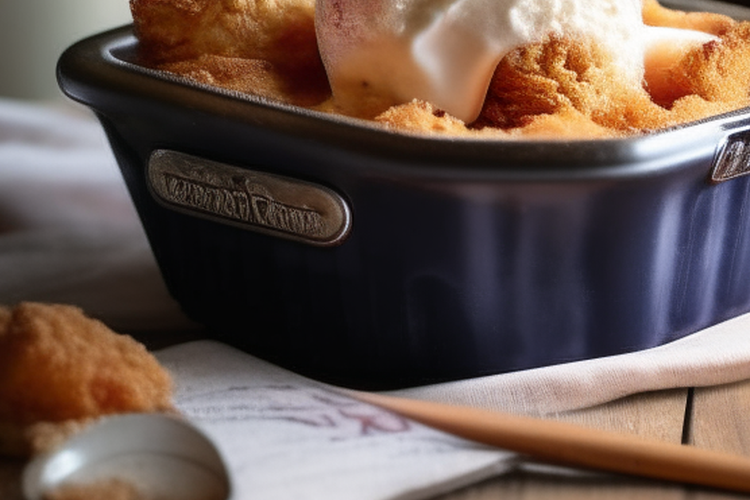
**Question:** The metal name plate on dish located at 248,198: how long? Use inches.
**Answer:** Somewhere around 1.6 inches.

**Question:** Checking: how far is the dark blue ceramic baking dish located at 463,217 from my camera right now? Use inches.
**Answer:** Depth: 21.7 inches.

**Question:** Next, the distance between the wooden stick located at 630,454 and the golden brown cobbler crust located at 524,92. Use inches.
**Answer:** Somewhere around 2.8 inches.

